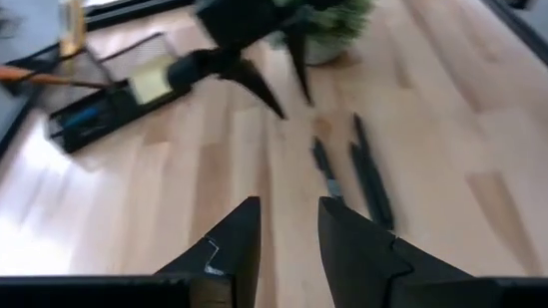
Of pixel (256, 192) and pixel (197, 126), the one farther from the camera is pixel (197, 126).
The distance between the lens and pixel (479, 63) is 0.381m.
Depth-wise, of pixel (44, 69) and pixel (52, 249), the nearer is pixel (52, 249).
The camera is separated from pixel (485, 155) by 0.305m.
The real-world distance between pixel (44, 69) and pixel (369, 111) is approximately 0.421m.
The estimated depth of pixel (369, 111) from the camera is 0.371m.
